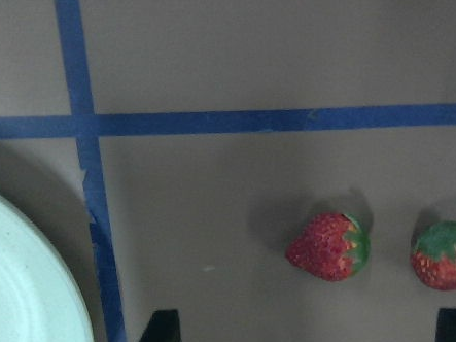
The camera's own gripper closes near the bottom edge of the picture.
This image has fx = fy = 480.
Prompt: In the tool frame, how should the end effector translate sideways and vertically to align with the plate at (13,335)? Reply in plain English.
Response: To line the gripper up with the plate at (13,335) in its own frame, it should move 14.0 cm left and 3.7 cm down.

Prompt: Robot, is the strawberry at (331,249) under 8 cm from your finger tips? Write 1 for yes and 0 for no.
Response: 1

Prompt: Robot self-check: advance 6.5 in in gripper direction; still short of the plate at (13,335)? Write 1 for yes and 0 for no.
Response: 0

